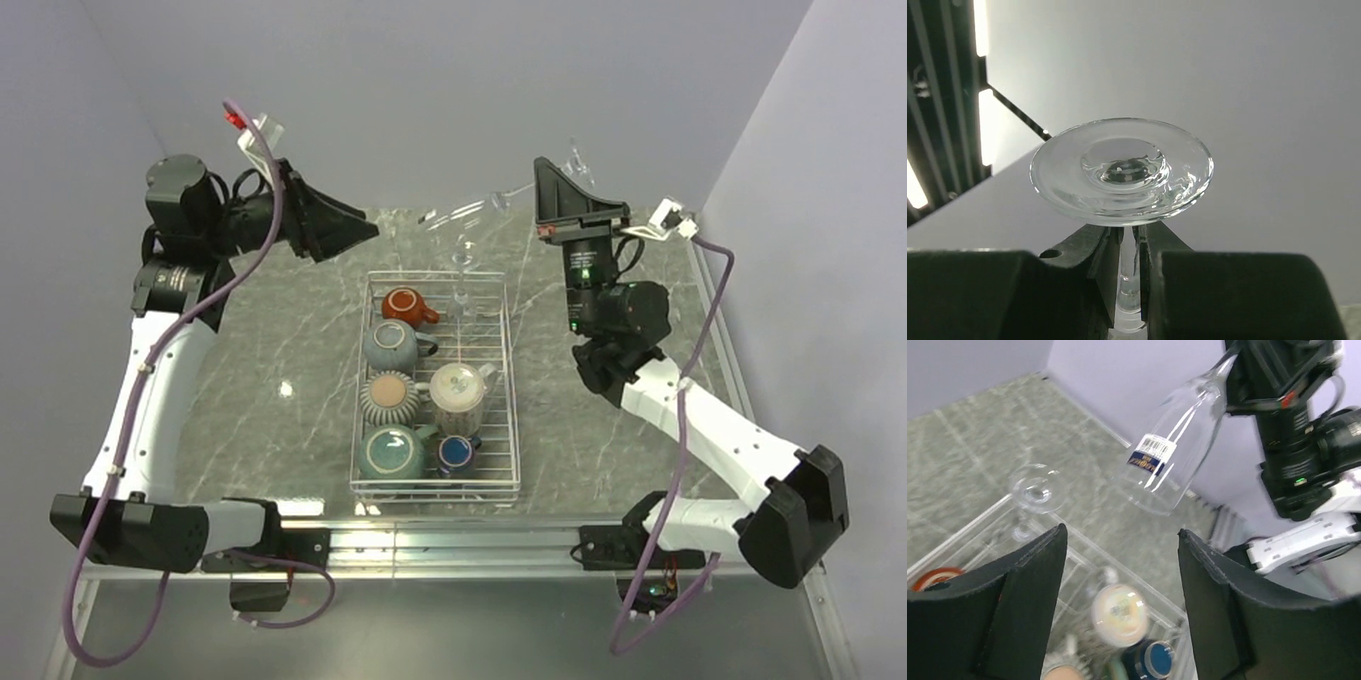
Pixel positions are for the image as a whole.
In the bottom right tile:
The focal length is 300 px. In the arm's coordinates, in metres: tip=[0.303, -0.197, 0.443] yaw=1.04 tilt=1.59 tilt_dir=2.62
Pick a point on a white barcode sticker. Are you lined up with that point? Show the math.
White barcode sticker: at (1148, 457)
Spot straight below the gripper: (1003, 677)
Error right in the image ≈ 0.016 m
Error up in the image ≈ 0.066 m
Image right, in the arm's axes = (cos(yaw), sin(yaw)) = (cos(1.04), sin(1.04)) = (0.506, 0.862)
Image up, in the arm's axes = (-sin(yaw), cos(yaw)) = (-0.862, 0.506)
Move = error right * image right + error up * image up = 0.016 * (0.506, 0.862) + 0.066 * (-0.862, 0.506) = (-0.049, 0.047) m
New position = tip + move = (0.303, -0.197) + (-0.049, 0.047) = (0.254, -0.150) m
Distance to move = sqrt((-0.049)^2 + 0.047^2) = 0.068 m
Lined up (within 0.02 m)? 0.068 >= 0.02, so no
